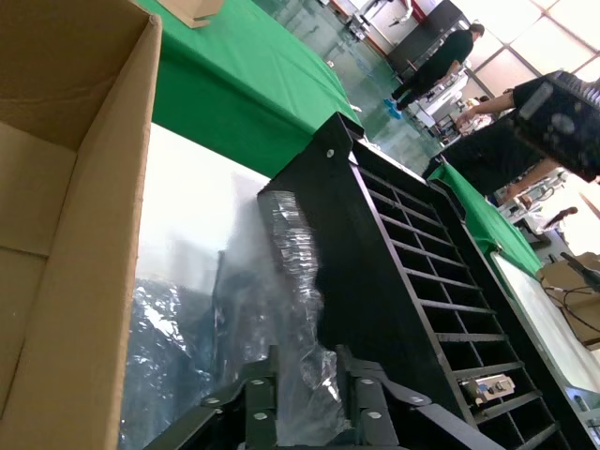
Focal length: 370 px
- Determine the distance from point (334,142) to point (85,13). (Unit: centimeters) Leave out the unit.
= 26.5
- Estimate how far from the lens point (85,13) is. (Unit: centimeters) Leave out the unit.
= 25.7
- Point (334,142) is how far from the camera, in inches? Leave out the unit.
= 17.0
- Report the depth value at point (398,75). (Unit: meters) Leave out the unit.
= 8.319
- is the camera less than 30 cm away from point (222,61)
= no
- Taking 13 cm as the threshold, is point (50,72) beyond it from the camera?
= yes
